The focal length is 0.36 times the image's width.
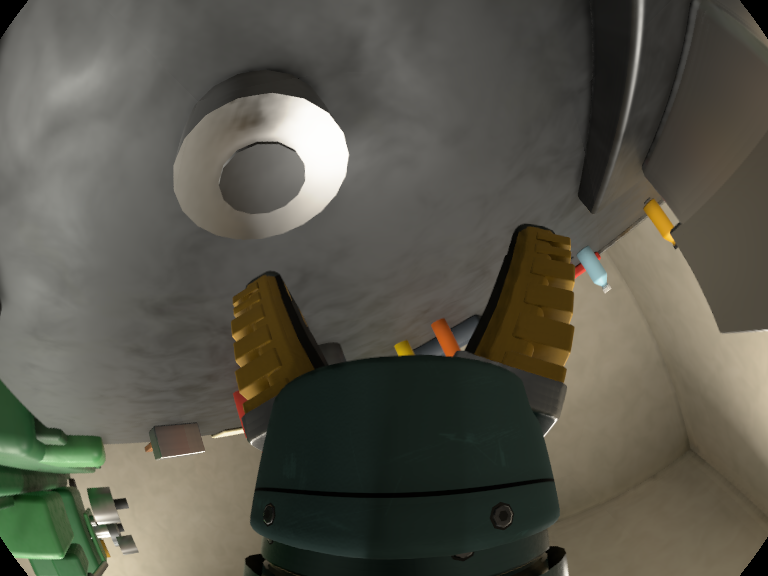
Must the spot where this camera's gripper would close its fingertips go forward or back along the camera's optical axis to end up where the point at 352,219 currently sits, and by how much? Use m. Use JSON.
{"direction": "forward", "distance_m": 0.068}

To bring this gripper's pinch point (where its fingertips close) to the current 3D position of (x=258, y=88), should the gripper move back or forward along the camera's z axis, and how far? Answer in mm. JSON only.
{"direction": "back", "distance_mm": 52}

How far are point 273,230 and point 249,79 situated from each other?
6.8 cm

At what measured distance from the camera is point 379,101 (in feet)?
0.37

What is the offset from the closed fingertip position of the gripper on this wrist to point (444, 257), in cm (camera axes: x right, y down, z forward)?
(6.2, -3.1, 18.6)

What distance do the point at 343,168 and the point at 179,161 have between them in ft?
0.21

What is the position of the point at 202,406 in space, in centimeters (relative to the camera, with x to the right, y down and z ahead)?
(-38.9, 25.4, 46.4)

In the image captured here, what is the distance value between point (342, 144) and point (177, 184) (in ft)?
0.21

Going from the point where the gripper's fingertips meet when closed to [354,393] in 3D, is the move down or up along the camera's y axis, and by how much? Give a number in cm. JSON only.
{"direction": "down", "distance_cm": 2.1}

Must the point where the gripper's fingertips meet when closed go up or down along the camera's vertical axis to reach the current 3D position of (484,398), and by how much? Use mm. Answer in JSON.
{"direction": "down", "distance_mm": 22}

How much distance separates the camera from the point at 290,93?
70mm

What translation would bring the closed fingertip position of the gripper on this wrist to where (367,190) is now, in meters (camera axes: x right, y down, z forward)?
(-0.016, -0.058, 0.049)

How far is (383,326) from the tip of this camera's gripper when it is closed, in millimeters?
330

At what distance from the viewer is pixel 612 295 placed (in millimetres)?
3011

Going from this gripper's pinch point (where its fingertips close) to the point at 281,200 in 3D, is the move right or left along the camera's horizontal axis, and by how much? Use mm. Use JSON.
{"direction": "left", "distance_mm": 48}

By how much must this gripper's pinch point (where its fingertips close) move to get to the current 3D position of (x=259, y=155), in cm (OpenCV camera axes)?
(-4.9, -4.2, -3.7)

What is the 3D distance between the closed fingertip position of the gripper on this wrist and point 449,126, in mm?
101

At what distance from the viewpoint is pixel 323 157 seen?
0.316ft

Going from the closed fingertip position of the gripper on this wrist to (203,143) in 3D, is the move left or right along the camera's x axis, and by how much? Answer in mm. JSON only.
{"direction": "left", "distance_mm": 65}

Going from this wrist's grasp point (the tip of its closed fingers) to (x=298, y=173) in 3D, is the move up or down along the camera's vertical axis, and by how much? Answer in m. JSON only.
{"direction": "up", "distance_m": 0.040}
